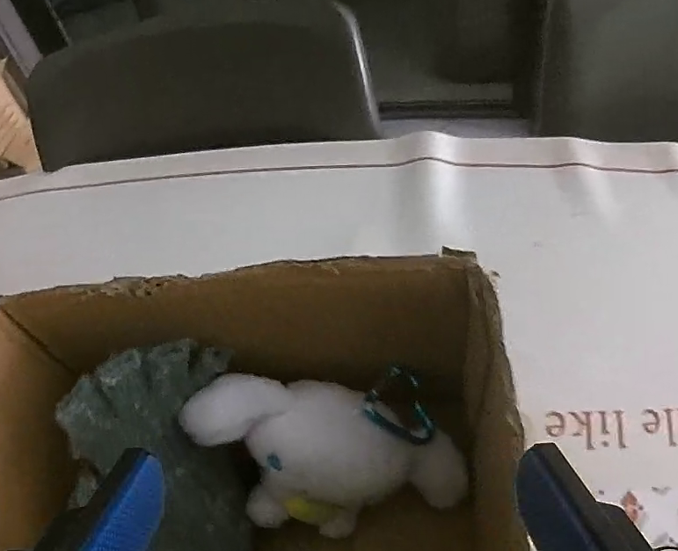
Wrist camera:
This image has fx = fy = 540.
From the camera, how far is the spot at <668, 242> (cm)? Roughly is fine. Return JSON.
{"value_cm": 36}
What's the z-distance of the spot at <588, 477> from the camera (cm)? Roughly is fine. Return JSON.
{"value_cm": 28}
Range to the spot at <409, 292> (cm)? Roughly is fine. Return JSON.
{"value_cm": 21}
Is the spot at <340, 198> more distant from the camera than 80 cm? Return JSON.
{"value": false}
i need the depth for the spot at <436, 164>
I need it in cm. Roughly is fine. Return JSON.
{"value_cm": 43}
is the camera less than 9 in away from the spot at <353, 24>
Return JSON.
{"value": false}
